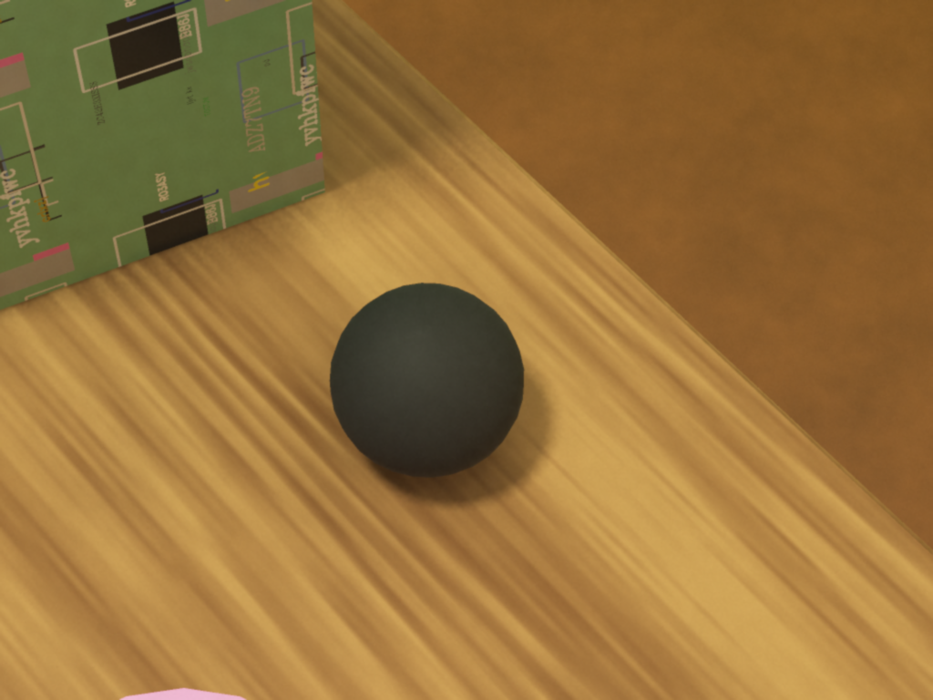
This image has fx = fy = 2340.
Estimate depth: the spot at (138, 159). Measure in millimetres.
Answer: 538 mm
Depth reading at the ball at pixel (426, 380)? Measure in millimetres.
Answer: 507 mm
What's the camera depth reading for the spot at (430, 396)? Measure in millimetres.
Answer: 508 mm
How much distance lies between the spot at (272, 91) and the ball at pixel (426, 380), point to point? Measure in millimetres.
Answer: 81 mm
Depth reading at the spot at (335, 401)? Measure in millimetres.
Answer: 522 mm
In this picture, how far from the camera is the spot at (211, 46)? Measure in millimetres.
Answer: 516 mm
Estimate the distance between the camera and the spot at (38, 190). Measure in millimetres.
Answer: 531 mm
In this picture, how far from the camera is the spot at (272, 91)? Measure in millimetres.
Answer: 539 mm
